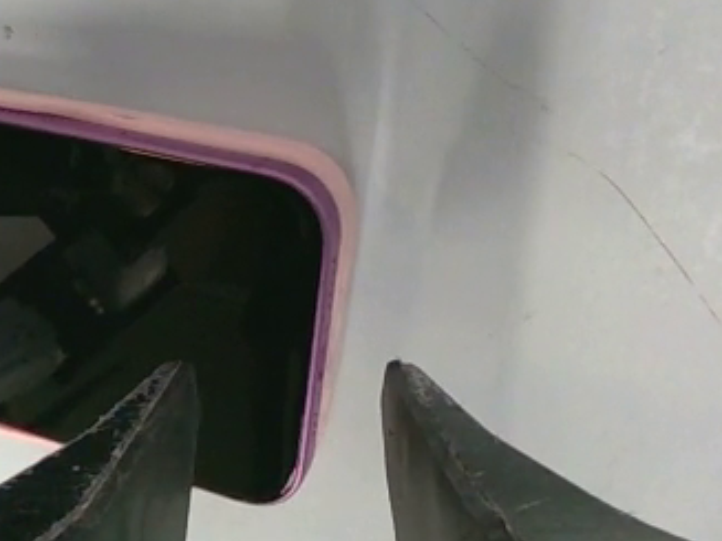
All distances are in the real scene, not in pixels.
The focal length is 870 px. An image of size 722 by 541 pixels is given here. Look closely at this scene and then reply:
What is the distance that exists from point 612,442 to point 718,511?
2.4 centimetres

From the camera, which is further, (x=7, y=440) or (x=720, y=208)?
(x=7, y=440)

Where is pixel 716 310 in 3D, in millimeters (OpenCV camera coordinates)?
(64, 7, 164)

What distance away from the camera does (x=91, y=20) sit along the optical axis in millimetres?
173

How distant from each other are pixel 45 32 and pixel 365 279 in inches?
3.28

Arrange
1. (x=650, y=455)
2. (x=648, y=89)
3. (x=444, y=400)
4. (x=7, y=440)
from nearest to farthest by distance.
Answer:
(x=444, y=400), (x=648, y=89), (x=650, y=455), (x=7, y=440)

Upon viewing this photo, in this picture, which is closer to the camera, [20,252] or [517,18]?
[517,18]

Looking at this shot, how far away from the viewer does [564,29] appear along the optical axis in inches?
6.11

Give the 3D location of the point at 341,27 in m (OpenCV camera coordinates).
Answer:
(-0.004, -0.046, 0.163)

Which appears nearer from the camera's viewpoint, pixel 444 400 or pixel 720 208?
pixel 444 400

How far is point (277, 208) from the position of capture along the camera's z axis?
16.0 centimetres

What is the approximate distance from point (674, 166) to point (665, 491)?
0.065 meters

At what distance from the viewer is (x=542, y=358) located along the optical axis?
17.5 cm

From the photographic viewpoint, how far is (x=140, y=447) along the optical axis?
10.3cm

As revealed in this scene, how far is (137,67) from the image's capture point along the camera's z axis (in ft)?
0.571

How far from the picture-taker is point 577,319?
170 mm

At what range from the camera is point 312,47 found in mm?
165

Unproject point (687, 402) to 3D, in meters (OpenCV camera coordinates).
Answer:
(0.061, 0.025, 0.171)

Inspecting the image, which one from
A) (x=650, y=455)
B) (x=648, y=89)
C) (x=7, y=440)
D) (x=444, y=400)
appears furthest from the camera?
(x=7, y=440)

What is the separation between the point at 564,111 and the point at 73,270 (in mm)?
101

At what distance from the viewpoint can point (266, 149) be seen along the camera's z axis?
6.71 inches

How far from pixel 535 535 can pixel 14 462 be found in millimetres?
171

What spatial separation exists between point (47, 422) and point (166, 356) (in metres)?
0.037
